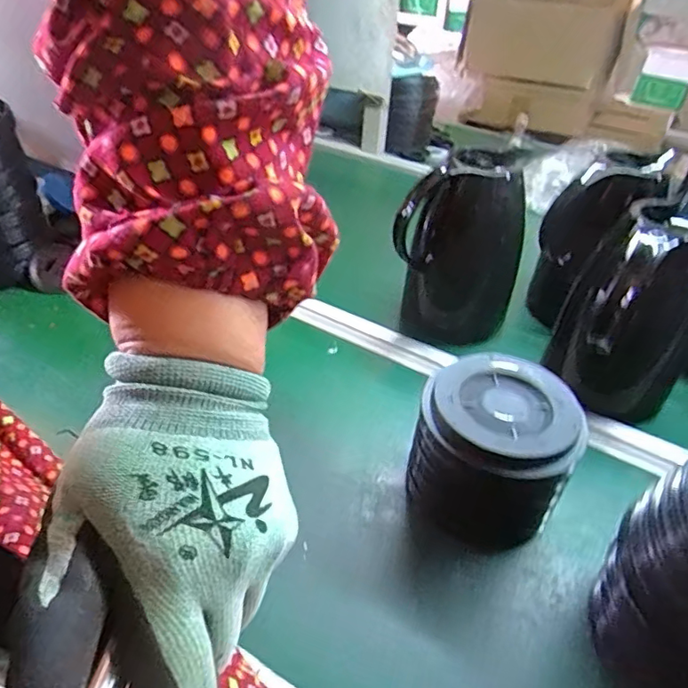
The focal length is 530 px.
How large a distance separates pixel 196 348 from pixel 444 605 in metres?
0.291

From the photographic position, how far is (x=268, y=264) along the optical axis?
0.218m

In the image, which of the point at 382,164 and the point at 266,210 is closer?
the point at 266,210

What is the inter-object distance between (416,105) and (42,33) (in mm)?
1006

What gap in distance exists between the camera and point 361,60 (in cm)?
104.4

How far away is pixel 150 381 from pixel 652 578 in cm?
31.2

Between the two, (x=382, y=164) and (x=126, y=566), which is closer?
(x=126, y=566)

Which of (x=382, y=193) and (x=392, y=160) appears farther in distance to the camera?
(x=392, y=160)

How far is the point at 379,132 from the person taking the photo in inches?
43.83

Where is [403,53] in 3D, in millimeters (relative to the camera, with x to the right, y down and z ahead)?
(131, -643, 1174)

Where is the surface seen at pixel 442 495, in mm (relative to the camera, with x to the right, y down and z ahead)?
(81, 125, 439)

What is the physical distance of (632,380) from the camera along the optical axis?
21.60 inches

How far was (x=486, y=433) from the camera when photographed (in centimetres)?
38.0

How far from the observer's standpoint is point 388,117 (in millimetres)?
1071

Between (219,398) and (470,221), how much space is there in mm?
522

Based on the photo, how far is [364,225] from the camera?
3.010 feet

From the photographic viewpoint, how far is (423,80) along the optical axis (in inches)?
44.39

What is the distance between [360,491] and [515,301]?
1.132 feet

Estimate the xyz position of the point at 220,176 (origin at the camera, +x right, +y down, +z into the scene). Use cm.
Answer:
(-4.7, -6.4, 20.1)

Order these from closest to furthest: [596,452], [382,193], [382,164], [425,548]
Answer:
1. [425,548]
2. [596,452]
3. [382,193]
4. [382,164]

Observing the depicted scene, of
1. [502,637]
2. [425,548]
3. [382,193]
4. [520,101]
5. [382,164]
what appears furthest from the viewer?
[520,101]

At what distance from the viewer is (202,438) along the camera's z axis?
195 mm
